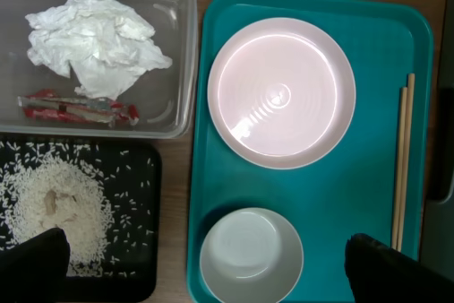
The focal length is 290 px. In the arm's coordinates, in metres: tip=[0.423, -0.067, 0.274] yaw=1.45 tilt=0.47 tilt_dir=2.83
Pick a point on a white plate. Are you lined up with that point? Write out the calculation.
White plate: pixel (282, 82)
Going straight down, the gripper lands at: (187, 169)
Gap right in the picture ≈ 0.122 m
Gap up in the picture ≈ 0.115 m
Picture right, in the arm's axes = (cos(yaw), sin(yaw)) = (cos(1.45), sin(1.45)) = (0.121, 0.993)
Picture up, in the arm's axes = (-sin(yaw), cos(yaw)) = (-0.993, 0.121)
Move = gap right × picture right + gap up × picture up = 0.122 × (0.121, 0.993) + 0.115 × (-0.993, 0.121) = (-0.099, 0.135) m
Target = tip + move = (0.423, -0.067) + (-0.099, 0.135) = (0.324, 0.068) m
Length of the move = √((-0.099)² + 0.135²) = 0.167 m
Lined up (within 0.02 m)? 0.167 ≥ 0.02, so no
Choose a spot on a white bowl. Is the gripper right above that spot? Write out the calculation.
White bowl: pixel (252, 248)
Going straight down, the gripper lands at: (187, 169)
Gap right in the picture ≈ 0.086 m
Gap up in the picture ≈ -0.101 m
Picture right, in the arm's axes = (cos(yaw), sin(yaw)) = (cos(1.45), sin(1.45)) = (0.121, 0.993)
Picture up, in the arm's axes = (-sin(yaw), cos(yaw)) = (-0.993, 0.121)
Move = gap right × picture right + gap up × picture up = 0.086 × (0.121, 0.993) + (-0.101) × (-0.993, 0.121) = (0.111, 0.073) m
Target = tip + move = (0.423, -0.067) + (0.111, 0.073) = (0.534, 0.006) m
Length of the move = √(0.111² + 0.073²) = 0.133 m
Lined up (within 0.02 m)? 0.133 ≥ 0.02, so no
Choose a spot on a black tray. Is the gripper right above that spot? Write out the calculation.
Black tray: pixel (119, 288)
Going straight down, the gripper lands at: (187, 169)
Gap right in the picture ≈ -0.084 m
Gap up in the picture ≈ -0.150 m
Picture right, in the arm's axes = (cos(yaw), sin(yaw)) = (cos(1.45), sin(1.45)) = (0.121, 0.993)
Picture up, in the arm's axes = (-sin(yaw), cos(yaw)) = (-0.993, 0.121)
Move = gap right × picture right + gap up × picture up = -0.084 × (0.121, 0.993) + (-0.150) × (-0.993, 0.121) = (0.139, -0.102) m
Target = tip + move = (0.423, -0.067) + (0.139, -0.102) = (0.562, -0.169) m
Length of the move = √(0.139² + (-0.102)²) = 0.172 m
Lined up (within 0.02 m)? 0.172 ≥ 0.02, so no
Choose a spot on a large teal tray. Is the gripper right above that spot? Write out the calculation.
Large teal tray: pixel (331, 195)
Going straight down, the gripper lands at: (187, 169)
Gap right in the picture ≈ 0.194 m
Gap up in the picture ≈ -0.035 m
Picture right, in the arm's axes = (cos(yaw), sin(yaw)) = (cos(1.45), sin(1.45)) = (0.121, 0.993)
Picture up, in the arm's axes = (-sin(yaw), cos(yaw)) = (-0.993, 0.121)
Move = gap right × picture right + gap up × picture up = 0.194 × (0.121, 0.993) + (-0.035) × (-0.993, 0.121) = (0.058, 0.188) m
Target = tip + move = (0.423, -0.067) + (0.058, 0.188) = (0.481, 0.121) m
Length of the move = √(0.058² + 0.188²) = 0.197 m
Lined up (within 0.02 m)? 0.197 ≥ 0.02, so no
